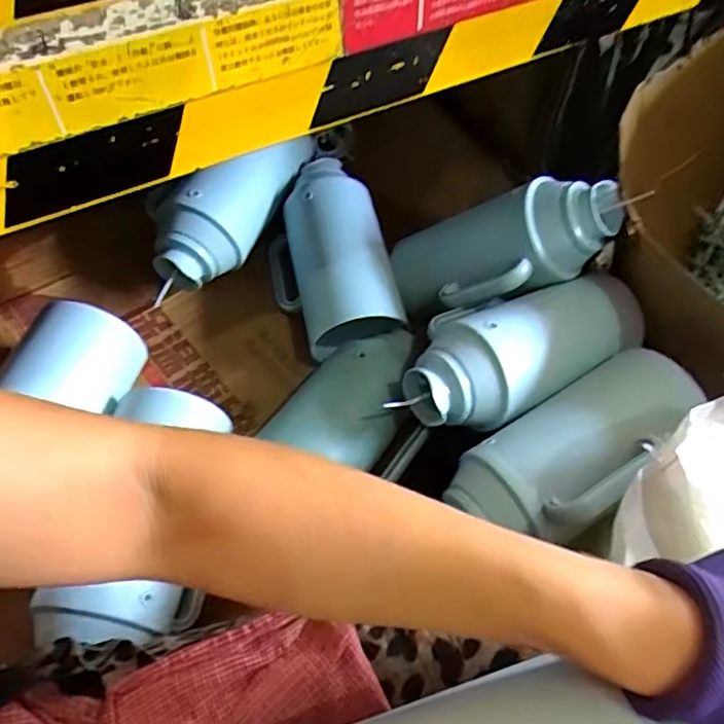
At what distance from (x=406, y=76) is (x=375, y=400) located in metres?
0.44

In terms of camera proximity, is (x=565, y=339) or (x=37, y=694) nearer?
(x=37, y=694)

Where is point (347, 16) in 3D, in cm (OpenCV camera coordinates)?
(-1.0, -24.1, 41.7)

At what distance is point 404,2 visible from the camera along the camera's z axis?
1.419 feet

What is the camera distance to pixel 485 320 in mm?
743

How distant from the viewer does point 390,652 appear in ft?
1.19

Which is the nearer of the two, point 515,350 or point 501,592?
point 501,592

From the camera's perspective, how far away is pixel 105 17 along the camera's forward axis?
0.34 meters

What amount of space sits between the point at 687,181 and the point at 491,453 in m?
0.72

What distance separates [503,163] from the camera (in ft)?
3.06

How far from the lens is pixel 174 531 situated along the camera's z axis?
0.928 ft

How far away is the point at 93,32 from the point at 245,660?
380 millimetres

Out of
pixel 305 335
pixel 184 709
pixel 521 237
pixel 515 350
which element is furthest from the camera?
pixel 305 335

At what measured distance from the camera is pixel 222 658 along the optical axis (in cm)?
35.8

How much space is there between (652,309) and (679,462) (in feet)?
1.33

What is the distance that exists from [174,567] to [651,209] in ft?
3.39

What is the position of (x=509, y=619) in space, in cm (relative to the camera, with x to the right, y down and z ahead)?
(6.4, 11.2, 26.0)

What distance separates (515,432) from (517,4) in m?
0.44

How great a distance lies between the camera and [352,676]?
1.141 feet

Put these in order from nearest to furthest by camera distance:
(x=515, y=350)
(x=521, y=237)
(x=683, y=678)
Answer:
(x=683, y=678) < (x=515, y=350) < (x=521, y=237)

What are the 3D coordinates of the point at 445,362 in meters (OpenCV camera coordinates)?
(0.104, 0.001, 0.738)

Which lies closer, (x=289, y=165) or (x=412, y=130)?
(x=412, y=130)

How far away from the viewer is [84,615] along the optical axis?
23.93 inches
